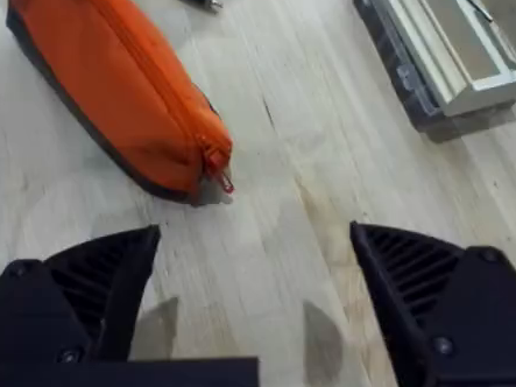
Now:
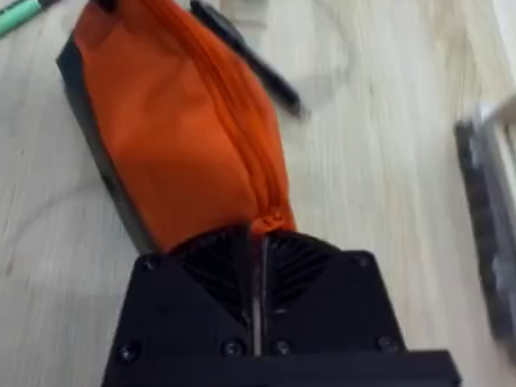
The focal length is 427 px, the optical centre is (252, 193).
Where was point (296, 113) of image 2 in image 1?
[209, 9]
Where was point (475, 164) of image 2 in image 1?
[367, 3]
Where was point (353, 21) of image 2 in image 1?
out of view
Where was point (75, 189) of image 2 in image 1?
[52, 116]
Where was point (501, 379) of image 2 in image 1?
[428, 155]
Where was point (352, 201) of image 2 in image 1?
[276, 61]
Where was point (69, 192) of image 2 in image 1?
[49, 120]
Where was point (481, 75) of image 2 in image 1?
out of view
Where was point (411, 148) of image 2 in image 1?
[312, 7]
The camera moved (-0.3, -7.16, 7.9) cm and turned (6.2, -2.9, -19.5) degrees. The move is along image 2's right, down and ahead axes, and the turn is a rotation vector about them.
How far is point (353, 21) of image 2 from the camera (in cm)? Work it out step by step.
In image 1: out of view, so can't triangulate
Estimated depth ≈ 42.4 cm
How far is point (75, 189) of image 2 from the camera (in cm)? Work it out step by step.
In image 1: (52, 116)
Lens distortion: small
With the camera's turn undone = (52, 116) rotated by (-6.2, 2.9, 19.5) degrees = (109, 107)
Shift in y = 107 − 189 = -82 px
Pixels from centre = 107 − 193 = -86 px
Depth = (focal length × move down − pixels from centre × move ahead) ÷ shift = (427 × (-7.16) − (-86) × 7.9) ÷ (-82) = (-3057.32 − (-679.4)) ÷ (-82) = -2377.92 ÷ (-82) = 29.0 cm
